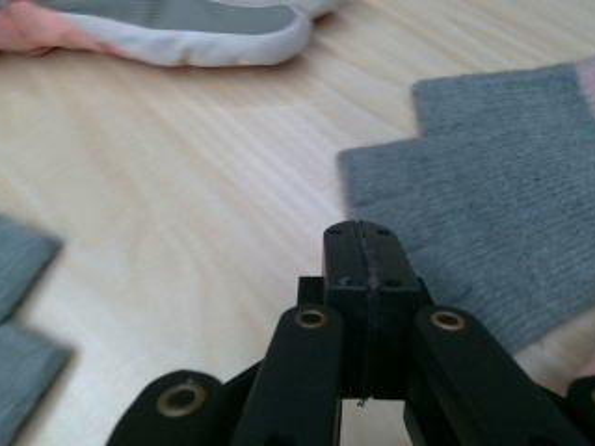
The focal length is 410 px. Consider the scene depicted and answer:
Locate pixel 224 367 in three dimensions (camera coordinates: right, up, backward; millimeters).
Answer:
(-25, -49, -139)

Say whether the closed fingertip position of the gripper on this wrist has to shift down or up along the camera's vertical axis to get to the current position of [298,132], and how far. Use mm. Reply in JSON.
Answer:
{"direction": "up", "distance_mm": 45}

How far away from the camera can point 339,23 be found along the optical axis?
0.641 feet

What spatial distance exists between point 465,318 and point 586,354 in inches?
3.70

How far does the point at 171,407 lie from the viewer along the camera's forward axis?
0.06m

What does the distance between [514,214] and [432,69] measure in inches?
2.98

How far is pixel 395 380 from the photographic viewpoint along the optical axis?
0.07 m

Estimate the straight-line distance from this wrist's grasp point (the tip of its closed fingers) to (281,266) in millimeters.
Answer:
45

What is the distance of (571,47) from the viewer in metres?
0.18

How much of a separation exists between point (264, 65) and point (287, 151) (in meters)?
0.05

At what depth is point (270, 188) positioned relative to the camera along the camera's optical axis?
0.538 ft

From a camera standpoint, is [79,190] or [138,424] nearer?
[138,424]

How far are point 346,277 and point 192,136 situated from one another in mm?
123

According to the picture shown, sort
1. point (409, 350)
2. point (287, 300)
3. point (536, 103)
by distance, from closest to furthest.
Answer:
point (409, 350), point (287, 300), point (536, 103)

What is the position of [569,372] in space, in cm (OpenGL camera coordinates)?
(8.9, -4.9, -12.8)

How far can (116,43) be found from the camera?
6.94 inches

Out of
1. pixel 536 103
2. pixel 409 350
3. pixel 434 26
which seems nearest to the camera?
pixel 409 350

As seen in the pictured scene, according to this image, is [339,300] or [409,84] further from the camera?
[409,84]

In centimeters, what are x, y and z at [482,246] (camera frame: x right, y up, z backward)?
(6.9, -0.9, -14.7)

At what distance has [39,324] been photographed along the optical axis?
15.0cm

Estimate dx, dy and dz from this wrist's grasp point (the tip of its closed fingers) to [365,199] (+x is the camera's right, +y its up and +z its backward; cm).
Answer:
(1.3, 1.6, -4.6)

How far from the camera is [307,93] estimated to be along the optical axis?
7.10 inches

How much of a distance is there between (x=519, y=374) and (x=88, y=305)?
0.14 metres

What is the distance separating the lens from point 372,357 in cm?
7.5

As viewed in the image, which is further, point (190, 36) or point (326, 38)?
point (326, 38)

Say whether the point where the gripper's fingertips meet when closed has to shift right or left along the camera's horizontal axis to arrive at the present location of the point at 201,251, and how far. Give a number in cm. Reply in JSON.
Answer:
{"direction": "left", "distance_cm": 5.0}

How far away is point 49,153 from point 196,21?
85 millimetres
